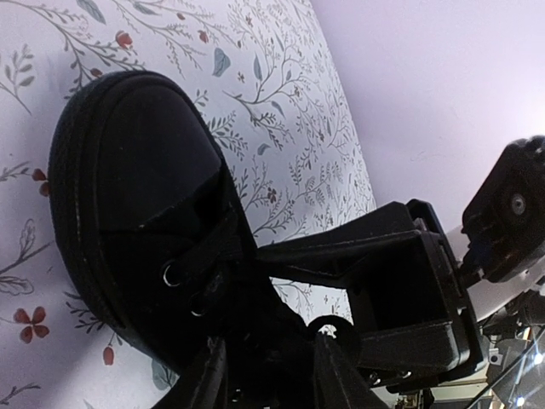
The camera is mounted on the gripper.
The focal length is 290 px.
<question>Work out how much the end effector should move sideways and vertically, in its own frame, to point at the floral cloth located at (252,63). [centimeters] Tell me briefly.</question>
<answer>Shift 1.7 centimeters to the left and 9.5 centimeters up.</answer>
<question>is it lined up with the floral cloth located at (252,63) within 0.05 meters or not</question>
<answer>No.</answer>
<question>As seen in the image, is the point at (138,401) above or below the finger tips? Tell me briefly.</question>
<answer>In the image, the point at (138,401) is below the finger tips.</answer>
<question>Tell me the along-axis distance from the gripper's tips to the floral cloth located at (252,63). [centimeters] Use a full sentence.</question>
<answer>The approach-axis offset between the TCP and the floral cloth located at (252,63) is 21.6 centimeters.</answer>
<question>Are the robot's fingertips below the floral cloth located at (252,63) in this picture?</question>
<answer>Yes.</answer>
